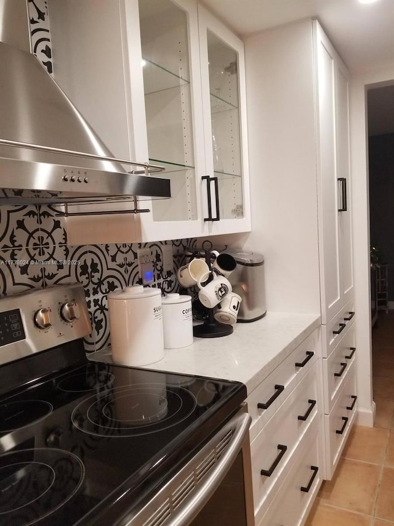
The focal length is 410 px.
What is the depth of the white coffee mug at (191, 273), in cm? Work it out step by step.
Endpoints: (178, 281), (208, 266)
Real size ≈ 13.2 cm
Size in the image = √((208 − 178)² + (281 − 266)²) = 34 px
Distance = focal length × real size ÷ size in the image = 410 × 13.2 ÷ 34 = 159.2 cm
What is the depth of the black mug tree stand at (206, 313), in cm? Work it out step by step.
Endpoints: (205, 251), (230, 334)
Real size ≈ 33.7 cm
Size in the image = √((230 − 205)² + (334 − 251)²) = 87 px
Distance = focal length × real size ÷ size in the image = 410 × 33.7 ÷ 87 = 158.8 cm
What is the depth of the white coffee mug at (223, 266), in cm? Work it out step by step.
Endpoints: (225, 253), (225, 277)
Real size ≈ 10.1 cm
Size in the image = 277 − 253 = 24 px
Distance = focal length × real size ÷ size in the image = 410 × 10.1 ÷ 24 = 172.5 cm
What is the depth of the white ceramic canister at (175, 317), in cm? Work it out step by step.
Endpoints: (176, 293), (179, 348)
Real size ≈ 19.4 cm
Size in the image = √((179 − 176)² + (348 − 293)²) = 55 px
Distance = focal length × real size ÷ size in the image = 410 × 19.4 ÷ 55 = 144.6 cm
